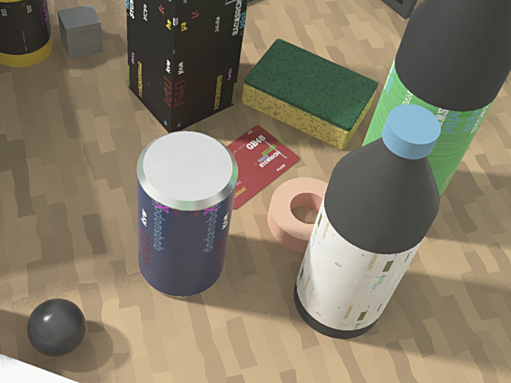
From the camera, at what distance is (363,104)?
644mm

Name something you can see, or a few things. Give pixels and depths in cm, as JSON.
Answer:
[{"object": "sponge", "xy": [309, 92], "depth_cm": 64.5}, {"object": "can", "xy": [184, 211], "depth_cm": 44.8}]

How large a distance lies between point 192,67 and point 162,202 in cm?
17.8

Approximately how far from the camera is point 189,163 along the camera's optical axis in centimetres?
46.4

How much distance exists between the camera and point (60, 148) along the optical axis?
613 millimetres

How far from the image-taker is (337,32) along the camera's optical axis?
75.0cm

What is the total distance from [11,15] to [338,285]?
14.55 inches

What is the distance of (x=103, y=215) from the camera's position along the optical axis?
0.577 m

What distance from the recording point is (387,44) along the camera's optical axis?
748mm

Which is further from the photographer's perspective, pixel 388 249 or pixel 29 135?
pixel 29 135

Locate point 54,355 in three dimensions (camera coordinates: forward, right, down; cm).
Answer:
(48.3, -13.6, 11.1)

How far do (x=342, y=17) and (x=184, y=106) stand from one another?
0.241 m

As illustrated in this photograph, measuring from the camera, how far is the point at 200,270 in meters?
0.512

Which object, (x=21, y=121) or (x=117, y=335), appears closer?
(x=117, y=335)

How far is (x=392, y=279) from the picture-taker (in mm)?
474

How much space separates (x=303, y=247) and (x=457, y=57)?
0.199 metres

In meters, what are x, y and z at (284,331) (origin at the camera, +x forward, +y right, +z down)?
(0.534, 0.022, 0.105)

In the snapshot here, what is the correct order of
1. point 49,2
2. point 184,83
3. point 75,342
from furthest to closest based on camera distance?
1. point 49,2
2. point 184,83
3. point 75,342
